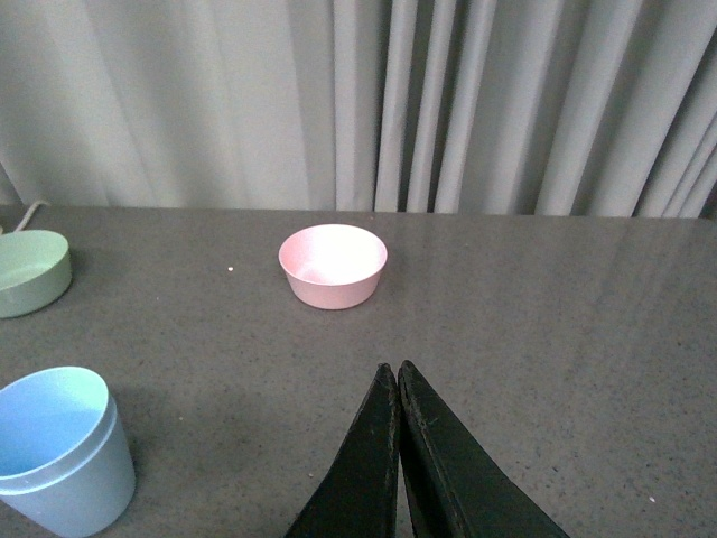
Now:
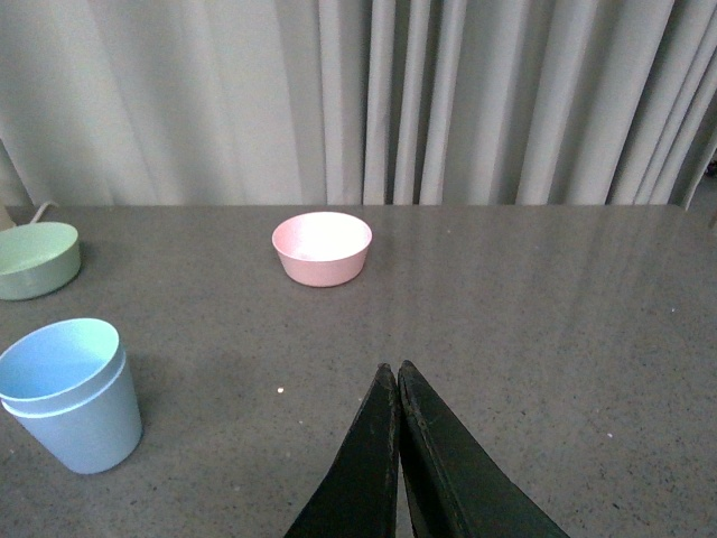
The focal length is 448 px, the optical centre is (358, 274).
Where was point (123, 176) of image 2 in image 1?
[119, 176]
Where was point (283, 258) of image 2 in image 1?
[291, 278]
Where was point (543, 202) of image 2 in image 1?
[567, 212]
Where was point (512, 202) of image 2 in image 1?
[532, 211]
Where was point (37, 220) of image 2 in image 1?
[26, 223]
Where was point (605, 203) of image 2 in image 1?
[632, 215]
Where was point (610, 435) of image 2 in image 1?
[650, 499]
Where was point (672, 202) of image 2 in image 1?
[704, 215]
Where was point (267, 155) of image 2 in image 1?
[273, 157]
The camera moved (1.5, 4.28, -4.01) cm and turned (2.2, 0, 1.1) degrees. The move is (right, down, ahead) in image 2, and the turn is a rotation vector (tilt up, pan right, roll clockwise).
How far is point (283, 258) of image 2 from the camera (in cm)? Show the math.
In image 1: (291, 278)
Lens distortion: small
Corrected for the turn = (291, 278) rotated by (-2.2, 0, -1.1) degrees = (291, 297)
Parallax in y = 297 − 258 = 39 px
Pixels from centre = 297 − 274 = 23 px
Depth = (focal length × move down − pixels from centre × move ahead) ÷ parallax = (448 × 4.28 − 23 × (-4.01)) ÷ 39 = (1917.44 − (-92.23)) ÷ 39 = 2009.67 ÷ 39 = 51.5 cm
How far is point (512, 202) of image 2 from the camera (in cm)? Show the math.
In image 1: (532, 211)
Lens distortion: small
Corrected for the turn = (532, 211) rotated by (-2.2, 0, -1.1) degrees = (530, 225)
Parallax in y = 225 − 202 = 23 px
Pixels from centre = 225 − 274 = -49 px
Depth = (focal length × move down − pixels from centre × move ahead) ÷ parallax = (448 × 4.28 − (-49) × (-4.01)) ÷ 23 = (1917.44 − 196.49) ÷ 23 = 1720.95 ÷ 23 = 74.8 cm
